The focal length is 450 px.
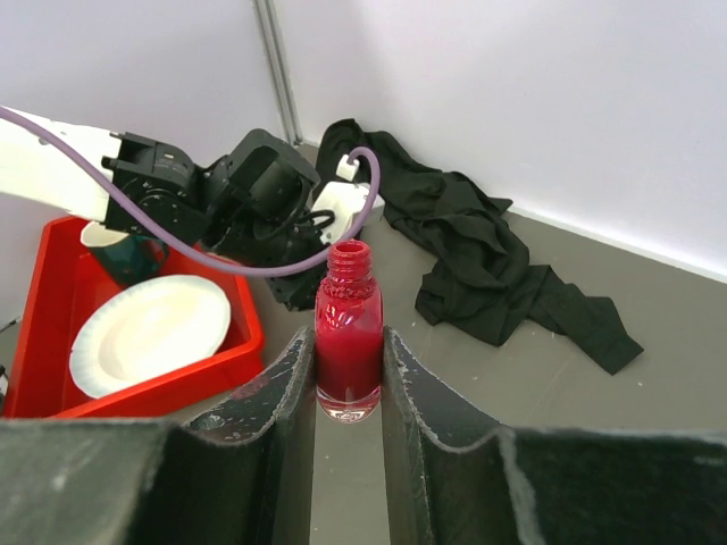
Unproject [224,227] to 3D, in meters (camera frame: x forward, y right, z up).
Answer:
(0.392, -0.122, 0.043)

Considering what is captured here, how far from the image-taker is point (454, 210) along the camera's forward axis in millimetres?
670

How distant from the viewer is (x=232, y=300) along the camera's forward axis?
2.217ft

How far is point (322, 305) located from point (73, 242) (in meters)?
0.817

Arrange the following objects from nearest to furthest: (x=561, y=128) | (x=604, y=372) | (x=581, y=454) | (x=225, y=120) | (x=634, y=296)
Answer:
(x=581, y=454), (x=604, y=372), (x=634, y=296), (x=561, y=128), (x=225, y=120)

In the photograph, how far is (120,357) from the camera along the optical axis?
23.12 inches

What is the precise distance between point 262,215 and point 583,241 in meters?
0.526

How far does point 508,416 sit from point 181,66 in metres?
0.811

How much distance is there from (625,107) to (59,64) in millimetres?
832

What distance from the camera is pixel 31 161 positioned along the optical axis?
0.311 metres

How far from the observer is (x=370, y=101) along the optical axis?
0.872 m

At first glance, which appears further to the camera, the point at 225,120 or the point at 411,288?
the point at 225,120

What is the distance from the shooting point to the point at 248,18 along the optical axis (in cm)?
88.5

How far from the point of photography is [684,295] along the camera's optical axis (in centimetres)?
59.7

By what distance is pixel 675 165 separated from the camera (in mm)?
591

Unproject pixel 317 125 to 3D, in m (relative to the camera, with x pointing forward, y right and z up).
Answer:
(1.015, -0.105, 0.345)

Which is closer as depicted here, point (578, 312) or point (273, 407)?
point (273, 407)

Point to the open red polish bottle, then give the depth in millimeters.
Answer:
[349, 323], 122 millimeters
